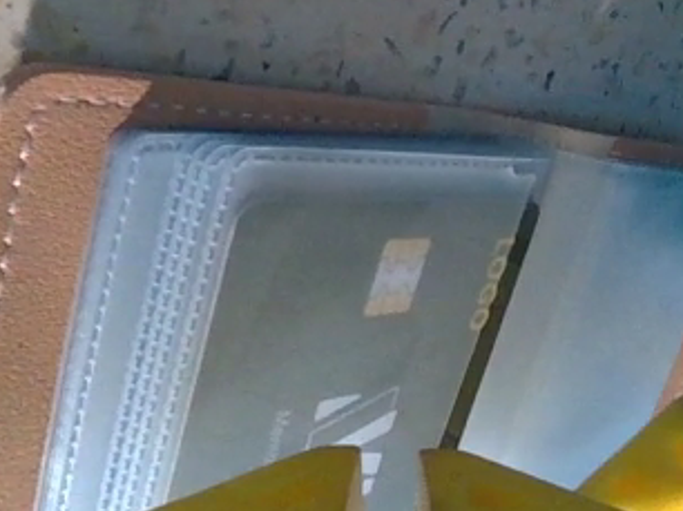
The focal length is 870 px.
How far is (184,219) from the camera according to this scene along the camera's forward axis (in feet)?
0.293

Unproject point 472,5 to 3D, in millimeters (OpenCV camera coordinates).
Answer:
(18, -35, 118)

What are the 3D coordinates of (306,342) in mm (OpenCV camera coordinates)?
(-4, 10, 107)

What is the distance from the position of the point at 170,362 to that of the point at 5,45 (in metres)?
0.037

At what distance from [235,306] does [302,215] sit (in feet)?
0.041

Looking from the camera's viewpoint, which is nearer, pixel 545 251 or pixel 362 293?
pixel 362 293

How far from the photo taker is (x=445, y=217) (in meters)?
0.113

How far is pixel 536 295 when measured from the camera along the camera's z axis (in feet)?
0.468

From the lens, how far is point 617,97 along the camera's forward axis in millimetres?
151

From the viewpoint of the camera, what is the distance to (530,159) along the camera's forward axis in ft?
0.399

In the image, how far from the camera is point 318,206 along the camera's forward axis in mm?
98

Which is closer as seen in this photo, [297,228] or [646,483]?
[297,228]

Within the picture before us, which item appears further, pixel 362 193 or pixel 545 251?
pixel 545 251

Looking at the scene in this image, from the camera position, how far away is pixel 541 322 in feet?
0.486

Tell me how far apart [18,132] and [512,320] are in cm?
8.5

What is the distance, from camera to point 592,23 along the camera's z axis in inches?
5.40
